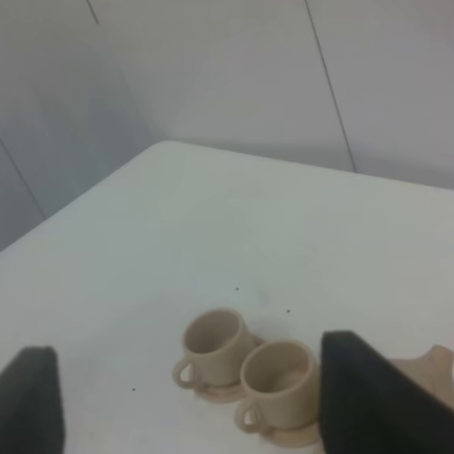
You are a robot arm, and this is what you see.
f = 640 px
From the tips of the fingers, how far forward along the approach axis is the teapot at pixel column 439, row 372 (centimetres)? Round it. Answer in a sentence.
Measured along the approach axis, the fingertips are short of the teapot at pixel column 439, row 372 by 26 centimetres.
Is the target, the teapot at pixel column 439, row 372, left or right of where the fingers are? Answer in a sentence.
The teapot at pixel column 439, row 372 lies to the gripper's right.
